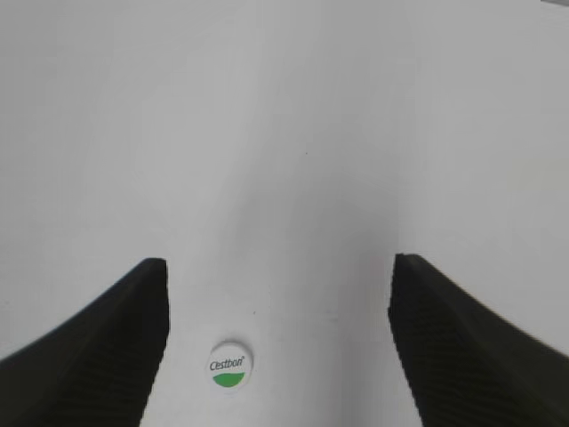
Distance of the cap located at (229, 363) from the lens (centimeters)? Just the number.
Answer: 30.0
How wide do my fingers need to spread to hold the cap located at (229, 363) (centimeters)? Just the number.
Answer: 3.1
